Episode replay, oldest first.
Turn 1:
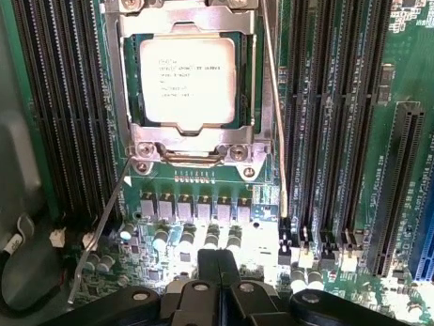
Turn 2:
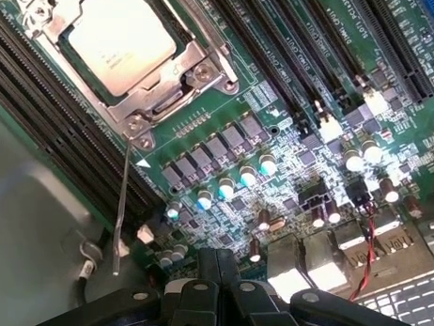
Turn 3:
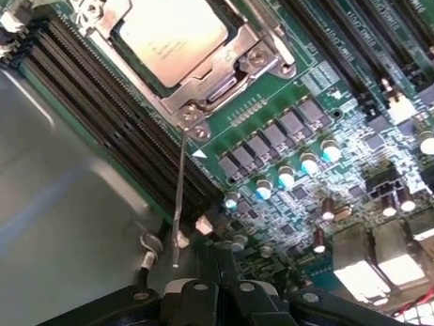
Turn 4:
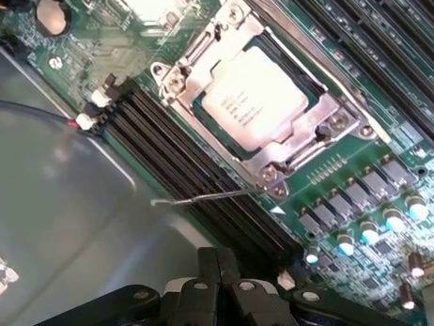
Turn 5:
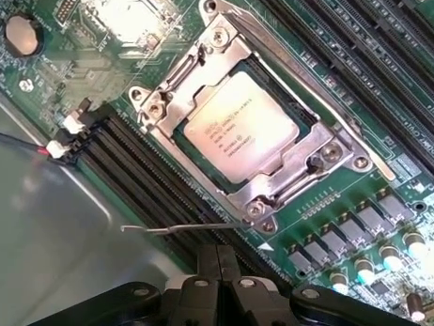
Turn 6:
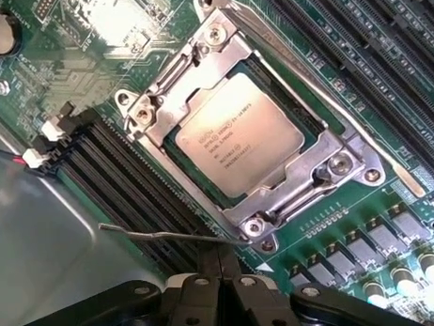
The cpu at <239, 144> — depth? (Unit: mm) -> 154
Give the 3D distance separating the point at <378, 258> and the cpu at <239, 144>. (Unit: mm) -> 77
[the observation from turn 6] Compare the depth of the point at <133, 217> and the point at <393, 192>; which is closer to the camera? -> point at <393, 192>
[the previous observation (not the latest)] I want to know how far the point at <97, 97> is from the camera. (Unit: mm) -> 193
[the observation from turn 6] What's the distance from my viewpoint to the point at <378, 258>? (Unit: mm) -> 163
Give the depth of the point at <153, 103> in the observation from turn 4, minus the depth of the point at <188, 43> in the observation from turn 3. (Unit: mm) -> 41
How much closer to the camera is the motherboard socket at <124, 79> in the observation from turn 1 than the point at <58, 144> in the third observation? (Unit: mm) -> 40
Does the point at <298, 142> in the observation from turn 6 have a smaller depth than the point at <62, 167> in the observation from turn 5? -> yes
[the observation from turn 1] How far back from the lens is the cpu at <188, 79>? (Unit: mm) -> 165
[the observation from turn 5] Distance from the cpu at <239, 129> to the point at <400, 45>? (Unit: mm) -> 71
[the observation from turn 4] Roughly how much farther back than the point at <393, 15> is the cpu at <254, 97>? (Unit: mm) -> 29
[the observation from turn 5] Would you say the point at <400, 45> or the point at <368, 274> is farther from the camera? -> point at <368, 274>
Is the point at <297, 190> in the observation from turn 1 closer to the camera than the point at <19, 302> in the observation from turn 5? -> no
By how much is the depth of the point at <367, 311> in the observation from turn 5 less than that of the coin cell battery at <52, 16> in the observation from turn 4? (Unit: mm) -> 104
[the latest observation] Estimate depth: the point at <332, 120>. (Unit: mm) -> 146
